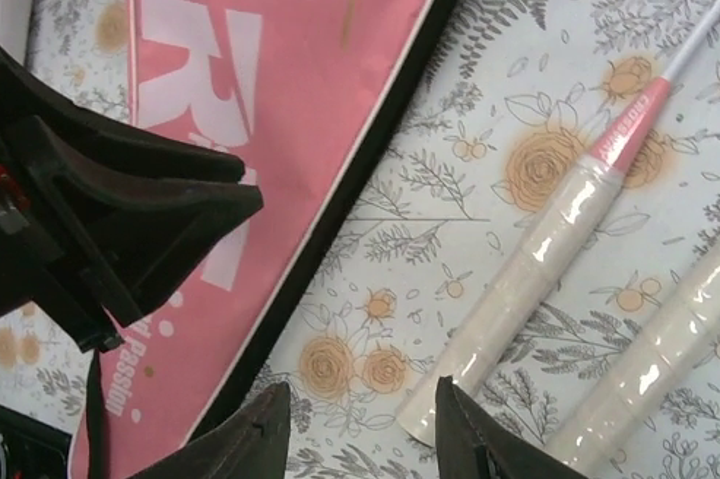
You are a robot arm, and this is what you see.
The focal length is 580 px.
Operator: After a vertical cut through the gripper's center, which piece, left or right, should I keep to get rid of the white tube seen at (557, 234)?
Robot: Left
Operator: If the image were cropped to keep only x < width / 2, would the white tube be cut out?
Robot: Yes
